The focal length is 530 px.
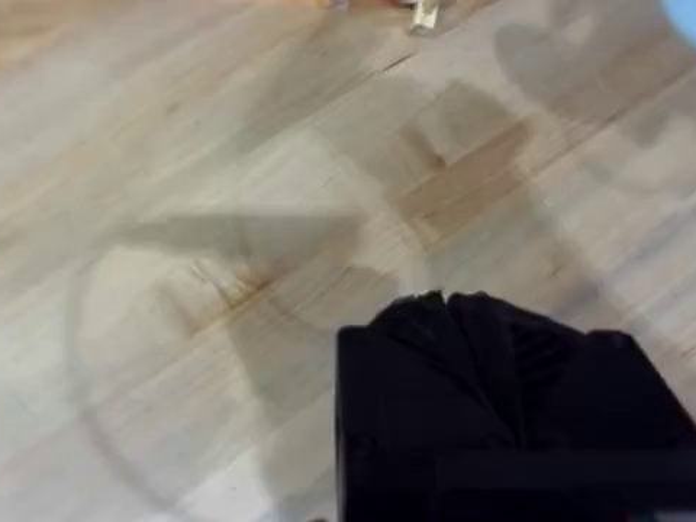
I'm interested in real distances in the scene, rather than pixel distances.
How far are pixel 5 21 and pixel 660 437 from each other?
443mm

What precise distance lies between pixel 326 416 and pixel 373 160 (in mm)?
200

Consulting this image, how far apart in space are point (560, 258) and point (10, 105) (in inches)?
16.94

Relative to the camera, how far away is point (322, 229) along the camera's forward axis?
402 mm

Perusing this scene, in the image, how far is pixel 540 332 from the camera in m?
0.173

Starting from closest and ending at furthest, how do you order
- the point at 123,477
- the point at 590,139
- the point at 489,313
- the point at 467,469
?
the point at 467,469
the point at 489,313
the point at 123,477
the point at 590,139

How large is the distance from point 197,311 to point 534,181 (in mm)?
286

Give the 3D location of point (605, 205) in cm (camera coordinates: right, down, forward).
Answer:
(21.4, -4.6, 45.1)

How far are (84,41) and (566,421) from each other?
1.284 ft

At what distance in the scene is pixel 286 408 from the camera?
392 mm

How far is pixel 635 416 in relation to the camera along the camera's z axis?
138mm

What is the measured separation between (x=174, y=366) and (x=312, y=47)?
10.26 inches

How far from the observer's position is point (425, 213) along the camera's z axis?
0.419 meters

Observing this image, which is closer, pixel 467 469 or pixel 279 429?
pixel 467 469

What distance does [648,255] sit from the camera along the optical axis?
1.499 feet

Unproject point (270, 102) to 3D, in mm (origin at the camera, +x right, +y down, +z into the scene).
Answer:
(-59, -120, 397)

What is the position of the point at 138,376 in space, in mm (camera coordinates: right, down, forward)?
(-150, 83, 372)

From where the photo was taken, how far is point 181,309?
379 mm

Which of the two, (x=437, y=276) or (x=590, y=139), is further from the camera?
(x=590, y=139)

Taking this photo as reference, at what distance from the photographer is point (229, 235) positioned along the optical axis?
388 millimetres

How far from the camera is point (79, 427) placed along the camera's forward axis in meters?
0.363

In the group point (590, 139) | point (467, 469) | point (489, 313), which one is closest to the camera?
point (467, 469)

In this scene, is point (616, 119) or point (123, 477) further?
point (616, 119)
